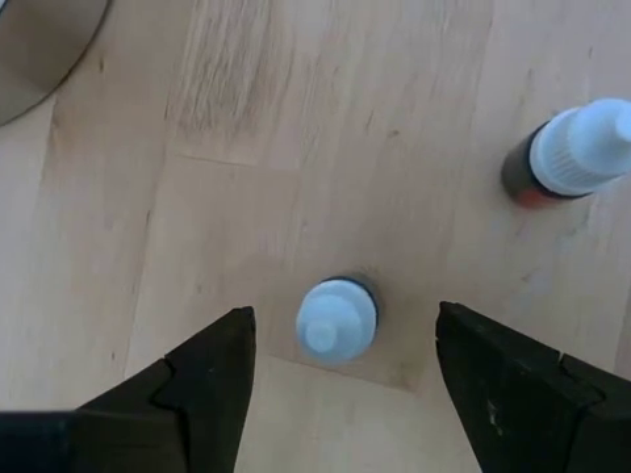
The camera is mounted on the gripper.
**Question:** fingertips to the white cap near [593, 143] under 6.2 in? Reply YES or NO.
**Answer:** YES.

